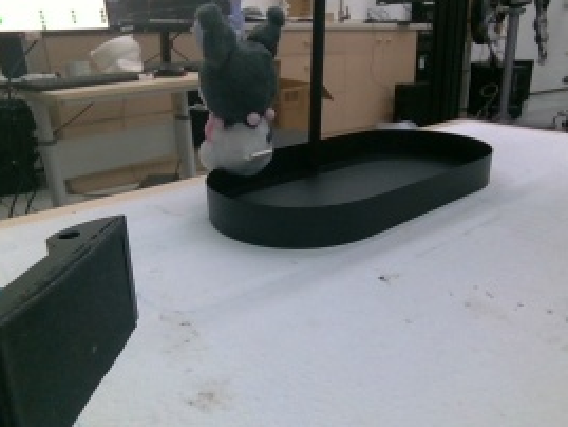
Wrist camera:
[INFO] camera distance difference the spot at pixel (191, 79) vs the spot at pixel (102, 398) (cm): 137.9
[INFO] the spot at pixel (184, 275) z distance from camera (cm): 28.3
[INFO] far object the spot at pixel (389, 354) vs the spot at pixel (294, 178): spot at pixel (294, 178)
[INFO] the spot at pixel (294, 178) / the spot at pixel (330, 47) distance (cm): 281.5
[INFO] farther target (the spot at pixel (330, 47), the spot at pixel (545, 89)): spot at pixel (545, 89)
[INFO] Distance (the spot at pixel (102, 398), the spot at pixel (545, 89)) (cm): 532.8
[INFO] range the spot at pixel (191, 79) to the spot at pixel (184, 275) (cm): 139.9
